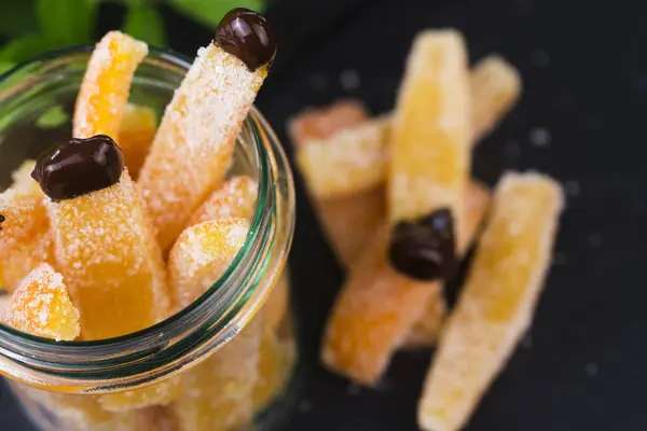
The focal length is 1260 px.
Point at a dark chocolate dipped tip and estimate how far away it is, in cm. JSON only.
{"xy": [79, 167], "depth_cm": 21.7}
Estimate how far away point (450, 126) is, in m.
0.320
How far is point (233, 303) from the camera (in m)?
0.238
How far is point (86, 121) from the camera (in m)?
0.238
